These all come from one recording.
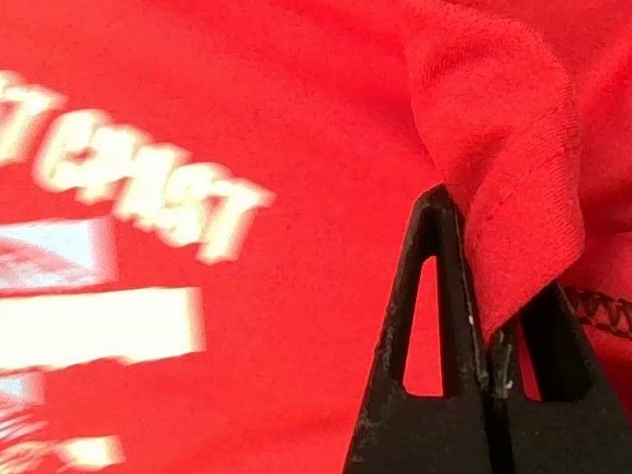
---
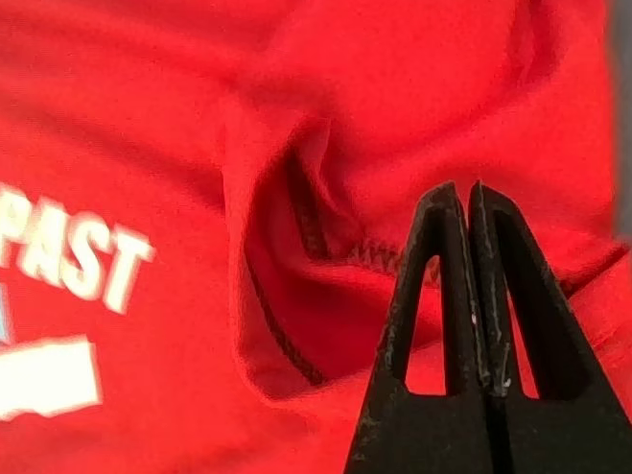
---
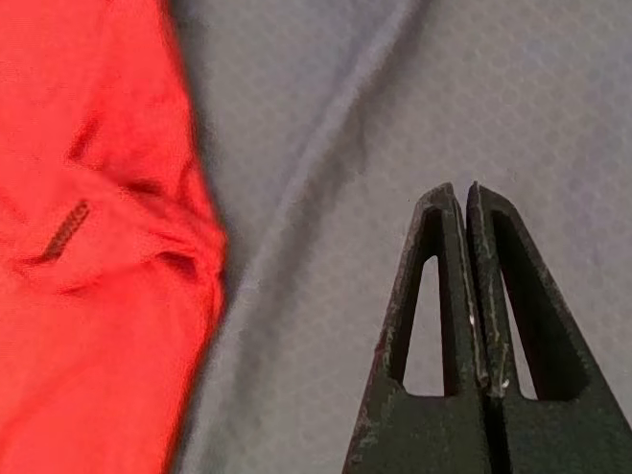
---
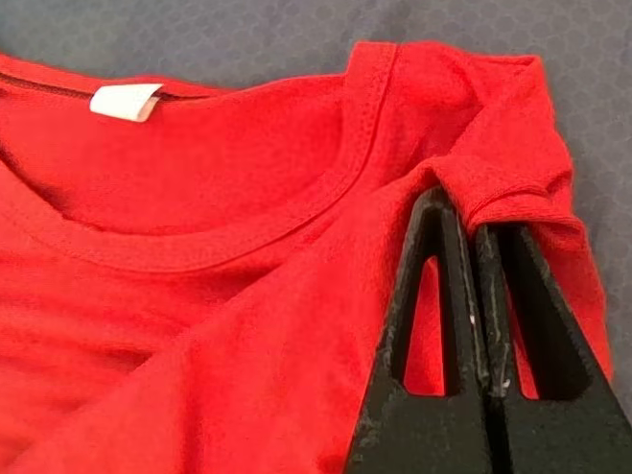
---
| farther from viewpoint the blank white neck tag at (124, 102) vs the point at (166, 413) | The blank white neck tag at (124, 102). |
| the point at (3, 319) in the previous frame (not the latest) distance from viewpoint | 33.1 cm. |
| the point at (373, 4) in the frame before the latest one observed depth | 26.2 cm. |
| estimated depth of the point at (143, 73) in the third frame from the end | 20.0 cm. |
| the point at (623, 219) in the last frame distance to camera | 18.8 cm. |
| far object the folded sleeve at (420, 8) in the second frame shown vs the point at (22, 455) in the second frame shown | The point at (22, 455) in the second frame shown. |
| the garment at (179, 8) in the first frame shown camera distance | 19.2 cm. |
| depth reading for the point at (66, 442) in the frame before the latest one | 31.6 cm. |
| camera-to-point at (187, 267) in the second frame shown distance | 19.8 cm. |
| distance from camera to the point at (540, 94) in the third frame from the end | 14.1 cm. |
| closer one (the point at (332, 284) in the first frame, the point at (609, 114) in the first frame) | The point at (609, 114) in the first frame. |
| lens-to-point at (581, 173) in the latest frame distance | 19.5 cm. |
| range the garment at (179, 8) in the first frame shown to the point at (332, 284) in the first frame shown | 9.5 cm. |
